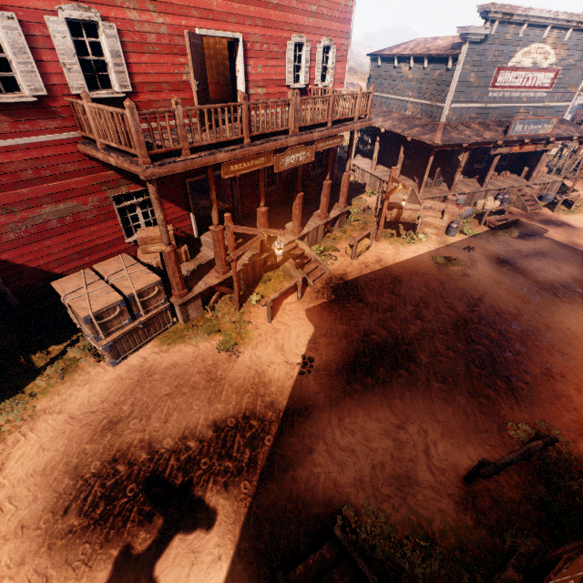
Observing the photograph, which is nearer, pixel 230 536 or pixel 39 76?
pixel 230 536

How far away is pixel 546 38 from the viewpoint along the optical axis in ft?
49.6

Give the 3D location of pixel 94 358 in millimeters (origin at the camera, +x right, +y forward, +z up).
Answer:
(-5346, 7902, -1815)

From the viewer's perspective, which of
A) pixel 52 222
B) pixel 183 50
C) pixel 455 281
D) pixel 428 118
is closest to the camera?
pixel 52 222

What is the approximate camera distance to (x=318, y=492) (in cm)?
574

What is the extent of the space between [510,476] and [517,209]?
1714cm

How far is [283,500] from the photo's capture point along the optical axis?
18.5ft

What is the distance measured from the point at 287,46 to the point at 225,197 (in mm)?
6847

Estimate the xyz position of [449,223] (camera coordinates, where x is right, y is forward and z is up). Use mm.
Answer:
(7879, 14531, 3383)

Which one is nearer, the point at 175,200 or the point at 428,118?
the point at 175,200

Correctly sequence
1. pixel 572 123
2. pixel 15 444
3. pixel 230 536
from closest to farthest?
pixel 230 536 → pixel 15 444 → pixel 572 123

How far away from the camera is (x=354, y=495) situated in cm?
573

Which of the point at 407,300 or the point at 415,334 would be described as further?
the point at 407,300

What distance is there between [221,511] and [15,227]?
8.19 meters

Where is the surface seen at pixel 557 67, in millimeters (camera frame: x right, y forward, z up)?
(15011, 16422, 12599)

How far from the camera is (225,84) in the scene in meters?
12.2

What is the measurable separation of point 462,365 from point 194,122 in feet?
37.0

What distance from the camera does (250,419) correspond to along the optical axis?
22.6ft

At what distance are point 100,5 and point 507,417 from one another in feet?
45.2

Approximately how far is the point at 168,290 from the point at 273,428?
5.19 meters

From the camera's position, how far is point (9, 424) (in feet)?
21.7

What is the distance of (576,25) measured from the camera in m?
15.1

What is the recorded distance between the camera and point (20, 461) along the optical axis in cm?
600
